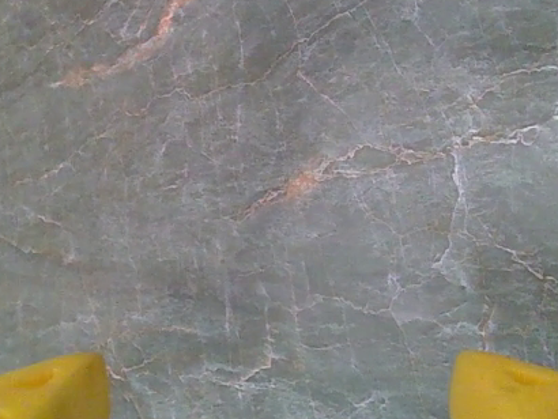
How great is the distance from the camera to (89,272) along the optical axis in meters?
0.288

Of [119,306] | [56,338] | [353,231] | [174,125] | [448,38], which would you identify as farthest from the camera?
[56,338]

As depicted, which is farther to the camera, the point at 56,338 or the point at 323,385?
the point at 56,338

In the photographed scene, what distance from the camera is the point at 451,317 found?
0.586ft

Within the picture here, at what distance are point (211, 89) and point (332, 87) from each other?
0.205 ft

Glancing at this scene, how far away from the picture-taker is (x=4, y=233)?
0.337m

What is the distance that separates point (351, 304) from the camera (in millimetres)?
199

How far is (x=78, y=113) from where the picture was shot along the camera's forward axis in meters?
0.295

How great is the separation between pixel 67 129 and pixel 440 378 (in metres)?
0.234

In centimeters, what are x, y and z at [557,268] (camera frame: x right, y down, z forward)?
(8.4, 1.8, 16.1)

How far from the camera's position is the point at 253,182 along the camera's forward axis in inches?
8.85

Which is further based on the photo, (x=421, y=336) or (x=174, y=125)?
(x=174, y=125)

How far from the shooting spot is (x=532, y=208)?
16.4 cm

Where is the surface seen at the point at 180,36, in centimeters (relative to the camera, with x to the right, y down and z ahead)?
(-4.7, -8.3, 25.0)

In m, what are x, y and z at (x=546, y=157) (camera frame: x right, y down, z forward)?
(0.082, -0.016, 0.162)

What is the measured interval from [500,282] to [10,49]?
322 millimetres

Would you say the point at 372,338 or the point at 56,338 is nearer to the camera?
the point at 372,338

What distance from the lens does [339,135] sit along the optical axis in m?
0.202

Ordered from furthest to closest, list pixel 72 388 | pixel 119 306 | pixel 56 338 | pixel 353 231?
pixel 56 338
pixel 119 306
pixel 353 231
pixel 72 388

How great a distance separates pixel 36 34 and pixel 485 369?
1.072ft

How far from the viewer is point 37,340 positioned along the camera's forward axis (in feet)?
1.034

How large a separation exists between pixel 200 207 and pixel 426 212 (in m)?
0.104

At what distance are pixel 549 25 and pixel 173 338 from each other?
199 millimetres
